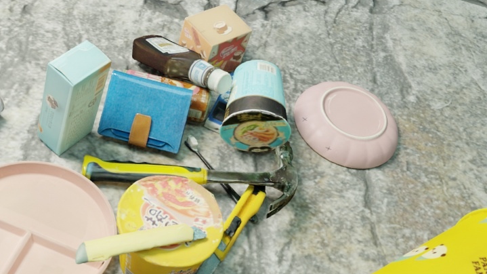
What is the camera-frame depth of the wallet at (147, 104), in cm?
97.0
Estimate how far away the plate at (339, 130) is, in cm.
108.8
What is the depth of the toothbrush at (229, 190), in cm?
96.8
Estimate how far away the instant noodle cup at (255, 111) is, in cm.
100.0
